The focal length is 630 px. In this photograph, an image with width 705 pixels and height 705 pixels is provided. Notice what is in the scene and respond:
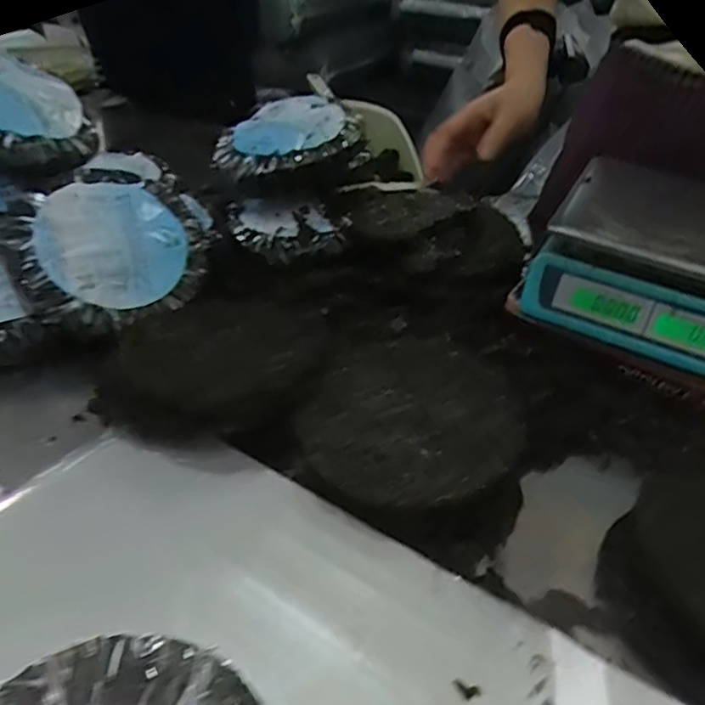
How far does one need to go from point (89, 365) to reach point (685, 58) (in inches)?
29.40

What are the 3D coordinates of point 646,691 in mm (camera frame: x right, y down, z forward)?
(194, 224, 418)

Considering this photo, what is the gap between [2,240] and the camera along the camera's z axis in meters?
0.621

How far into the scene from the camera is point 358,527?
50.2cm

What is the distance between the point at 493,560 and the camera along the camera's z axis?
0.517m

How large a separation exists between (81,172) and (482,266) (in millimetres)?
460

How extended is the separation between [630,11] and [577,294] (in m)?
0.430

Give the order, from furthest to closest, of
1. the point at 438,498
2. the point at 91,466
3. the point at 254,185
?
the point at 254,185, the point at 91,466, the point at 438,498

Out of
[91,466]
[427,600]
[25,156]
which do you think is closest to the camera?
[427,600]

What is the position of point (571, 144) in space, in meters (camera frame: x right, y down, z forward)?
(0.310, -0.294, 0.897)

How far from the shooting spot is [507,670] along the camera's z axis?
0.420 m

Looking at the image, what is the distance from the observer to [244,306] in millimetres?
685

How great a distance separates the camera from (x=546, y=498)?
0.571 m

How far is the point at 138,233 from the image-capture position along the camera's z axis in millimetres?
671

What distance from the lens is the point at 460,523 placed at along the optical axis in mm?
501

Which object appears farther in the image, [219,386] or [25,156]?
[25,156]

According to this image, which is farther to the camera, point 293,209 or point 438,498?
point 293,209

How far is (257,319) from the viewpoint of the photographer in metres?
0.664

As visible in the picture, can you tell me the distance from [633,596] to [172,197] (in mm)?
624

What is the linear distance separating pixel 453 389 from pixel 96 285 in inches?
14.92

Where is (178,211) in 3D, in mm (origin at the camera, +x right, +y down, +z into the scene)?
(-200, -162, 730)

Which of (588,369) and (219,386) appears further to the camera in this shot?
(588,369)

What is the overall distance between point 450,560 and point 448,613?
0.214 feet
